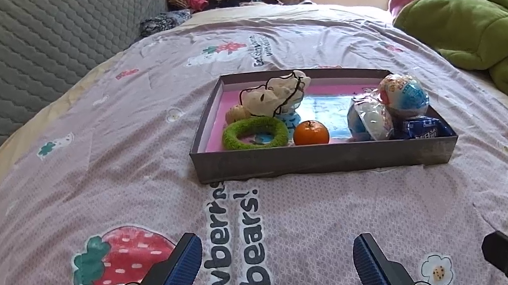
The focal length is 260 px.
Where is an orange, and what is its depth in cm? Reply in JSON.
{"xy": [311, 133], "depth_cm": 26.4}
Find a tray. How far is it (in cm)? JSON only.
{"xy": [322, 161], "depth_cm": 25.4}
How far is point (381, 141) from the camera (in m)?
0.244
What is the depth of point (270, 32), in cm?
71.7
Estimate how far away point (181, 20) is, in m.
1.176
